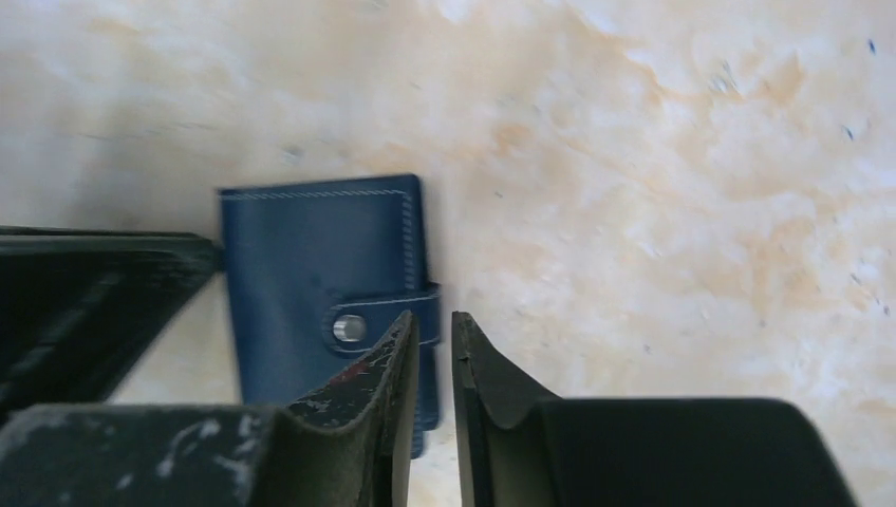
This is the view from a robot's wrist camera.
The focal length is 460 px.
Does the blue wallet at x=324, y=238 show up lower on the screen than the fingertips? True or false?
false
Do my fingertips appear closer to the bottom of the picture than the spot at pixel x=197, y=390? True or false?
false
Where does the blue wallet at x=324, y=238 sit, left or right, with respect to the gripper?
left
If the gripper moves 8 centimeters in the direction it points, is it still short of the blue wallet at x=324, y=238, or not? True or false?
false
